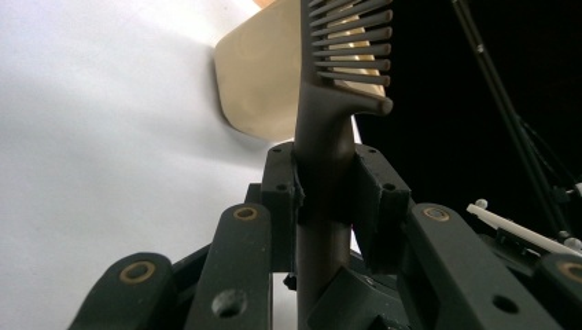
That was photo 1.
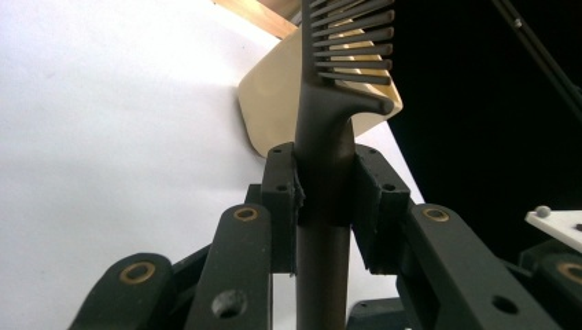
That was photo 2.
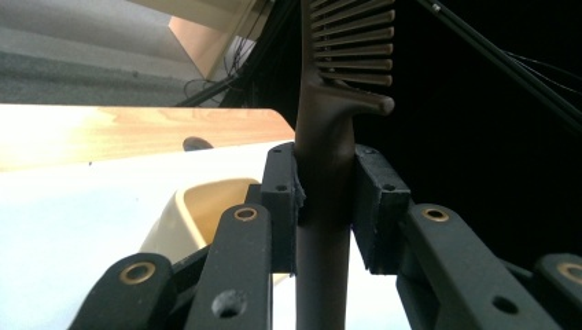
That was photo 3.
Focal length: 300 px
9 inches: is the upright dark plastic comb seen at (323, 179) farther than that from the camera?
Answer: nope
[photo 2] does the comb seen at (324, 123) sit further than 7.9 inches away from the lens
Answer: nope
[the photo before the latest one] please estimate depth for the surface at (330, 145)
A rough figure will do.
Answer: The camera is 4 inches from the surface at (330, 145).
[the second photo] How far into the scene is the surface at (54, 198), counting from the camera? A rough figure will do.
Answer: 5 inches from the camera.
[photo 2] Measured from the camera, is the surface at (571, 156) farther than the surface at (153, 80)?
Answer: yep
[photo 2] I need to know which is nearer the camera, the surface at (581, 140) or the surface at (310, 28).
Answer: The surface at (310, 28) is nearer the lens.
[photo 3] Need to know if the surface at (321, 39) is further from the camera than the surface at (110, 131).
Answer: nope
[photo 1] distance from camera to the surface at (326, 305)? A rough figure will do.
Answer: Looks like 4 inches.
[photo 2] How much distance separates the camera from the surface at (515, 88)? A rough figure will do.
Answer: Maybe 40 inches.
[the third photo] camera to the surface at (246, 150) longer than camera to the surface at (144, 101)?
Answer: nope
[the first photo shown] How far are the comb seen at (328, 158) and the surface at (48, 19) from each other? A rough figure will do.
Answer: Estimated: 6 inches.
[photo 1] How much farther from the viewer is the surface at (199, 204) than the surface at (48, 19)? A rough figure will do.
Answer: The surface at (199, 204) is 2 inches farther back.
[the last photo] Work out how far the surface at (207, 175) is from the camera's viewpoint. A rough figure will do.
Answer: I'd estimate 15 inches.
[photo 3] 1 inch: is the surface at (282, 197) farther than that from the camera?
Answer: yep
